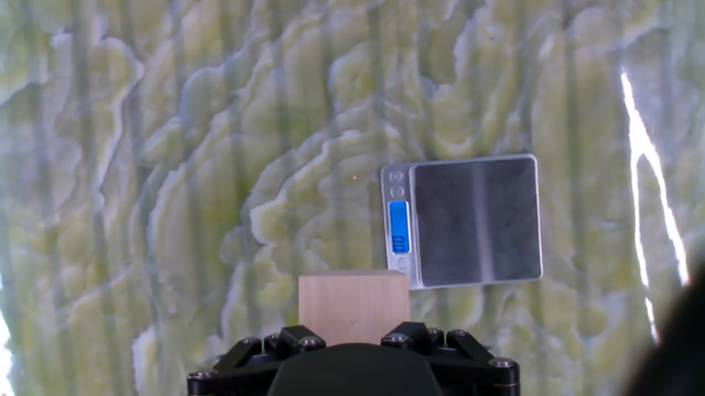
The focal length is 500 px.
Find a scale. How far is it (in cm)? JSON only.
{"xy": [461, 204], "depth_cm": 40.6}
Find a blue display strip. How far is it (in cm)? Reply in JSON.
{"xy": [398, 207], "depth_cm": 41.0}
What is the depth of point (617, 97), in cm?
41.7
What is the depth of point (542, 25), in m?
0.412
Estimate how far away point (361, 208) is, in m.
0.420
